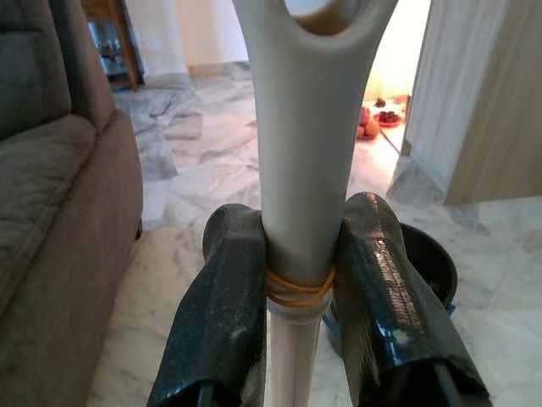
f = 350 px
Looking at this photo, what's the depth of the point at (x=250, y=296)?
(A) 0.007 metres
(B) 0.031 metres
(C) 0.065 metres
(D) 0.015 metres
(C) 0.065 metres

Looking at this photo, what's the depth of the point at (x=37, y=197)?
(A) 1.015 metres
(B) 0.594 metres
(B) 0.594 metres

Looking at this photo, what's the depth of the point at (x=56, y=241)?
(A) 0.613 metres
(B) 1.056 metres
(A) 0.613 metres

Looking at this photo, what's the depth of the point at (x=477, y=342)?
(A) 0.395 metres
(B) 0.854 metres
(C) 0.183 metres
(B) 0.854 metres

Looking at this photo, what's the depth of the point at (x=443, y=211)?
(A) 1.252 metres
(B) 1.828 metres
(A) 1.252 metres

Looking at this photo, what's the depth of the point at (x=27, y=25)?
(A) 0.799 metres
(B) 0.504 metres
(A) 0.799 metres

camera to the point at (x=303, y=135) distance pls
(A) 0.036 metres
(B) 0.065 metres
(B) 0.065 metres

